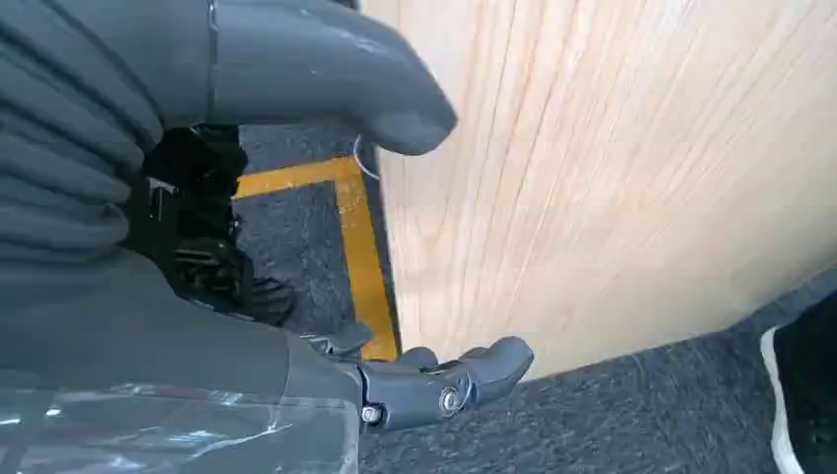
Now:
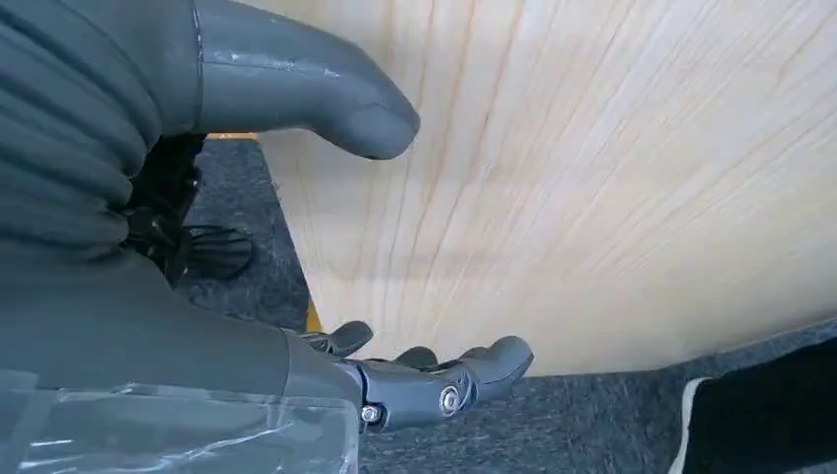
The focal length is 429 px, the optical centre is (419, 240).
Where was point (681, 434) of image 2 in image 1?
[773, 388]
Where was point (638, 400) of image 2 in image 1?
[716, 363]
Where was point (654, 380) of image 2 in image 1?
[726, 340]
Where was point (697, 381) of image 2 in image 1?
[771, 332]
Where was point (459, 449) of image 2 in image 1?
[547, 452]
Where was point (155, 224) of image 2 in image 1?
[220, 248]
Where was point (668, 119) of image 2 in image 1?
out of view
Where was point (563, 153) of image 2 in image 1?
[647, 24]
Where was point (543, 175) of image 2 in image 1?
[627, 58]
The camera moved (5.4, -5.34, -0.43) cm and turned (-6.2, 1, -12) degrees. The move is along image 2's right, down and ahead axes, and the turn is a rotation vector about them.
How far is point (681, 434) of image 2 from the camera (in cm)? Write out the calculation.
Same point in image 1: (773, 388)
Lens distortion: small
With the camera's turn undone = (773, 388) rotated by (6.2, -1, 12) degrees = (716, 402)
Parallax in x = 716 − 681 = 35 px
Pixels from centre = 716 − 419 = 297 px
Depth = (focal length × move right − pixels from centre × move ahead) / parallax = (429 × 5.4 − 297 × (-0.43)) / 35 = (2316.6 − (-127.71)) / 35 = 2444.31 / 35 = 69.8 cm
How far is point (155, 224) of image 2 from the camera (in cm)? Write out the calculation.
Same point in image 1: (220, 248)
Lens distortion: small
With the camera's turn undone = (220, 248) rotated by (6.2, -1, 12) degrees = (217, 158)
Parallax in y = 158 − 224 = -66 px
Pixels from centre = 158 − 240 = -82 px
Depth = (focal length × move down − pixels from centre × move ahead) / parallax = (429 × (-5.34) − (-82) × (-0.43)) / (-66) = (-2290.86 − 35.26) / (-66) = -2326.12 / (-66) = 35.2 cm
